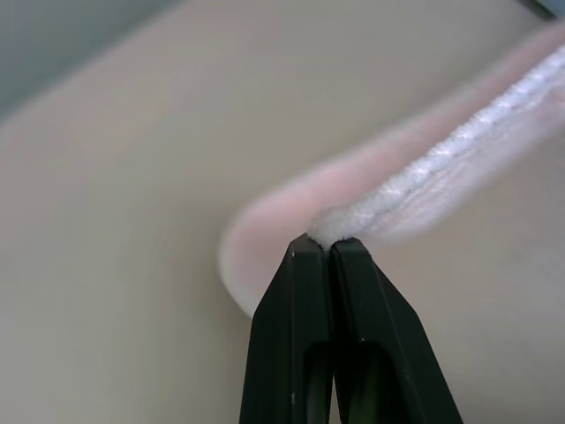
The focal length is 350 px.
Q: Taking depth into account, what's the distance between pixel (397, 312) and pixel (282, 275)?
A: Approximately 2.3 cm
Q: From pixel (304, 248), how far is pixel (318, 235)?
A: Approximately 1.5 cm
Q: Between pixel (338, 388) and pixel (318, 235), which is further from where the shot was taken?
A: Pixel (318, 235)
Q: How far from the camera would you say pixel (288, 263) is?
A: Approximately 7.4 cm
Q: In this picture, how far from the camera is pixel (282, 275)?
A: Approximately 7.2 cm
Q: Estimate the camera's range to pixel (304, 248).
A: Approximately 7.9 cm
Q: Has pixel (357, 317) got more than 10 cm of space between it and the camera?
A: No
